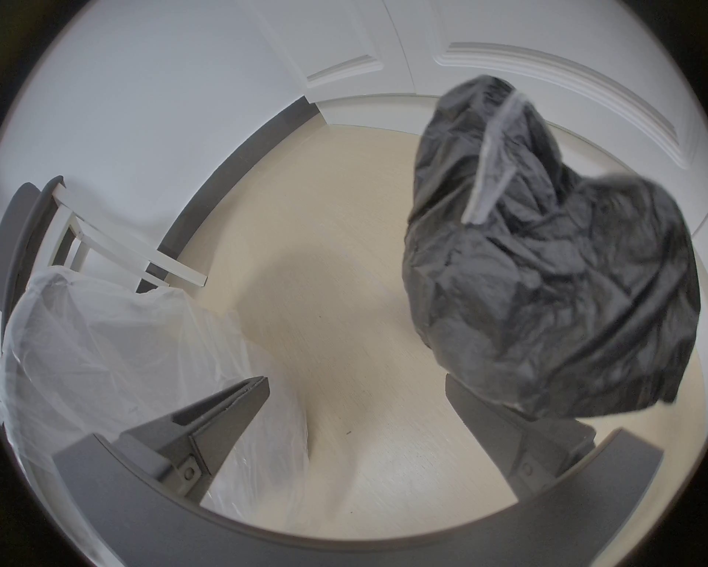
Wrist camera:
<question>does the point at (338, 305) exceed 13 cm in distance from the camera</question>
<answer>Yes.</answer>
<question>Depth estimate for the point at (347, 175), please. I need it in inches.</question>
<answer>~12.7 in.</answer>
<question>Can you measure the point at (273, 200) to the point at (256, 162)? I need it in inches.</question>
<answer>~15.6 in.</answer>
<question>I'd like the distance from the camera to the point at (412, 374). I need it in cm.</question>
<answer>~16.4 cm.</answer>
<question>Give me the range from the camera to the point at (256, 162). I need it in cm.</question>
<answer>~61.2 cm.</answer>
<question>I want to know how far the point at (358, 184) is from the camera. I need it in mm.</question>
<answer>~300 mm.</answer>
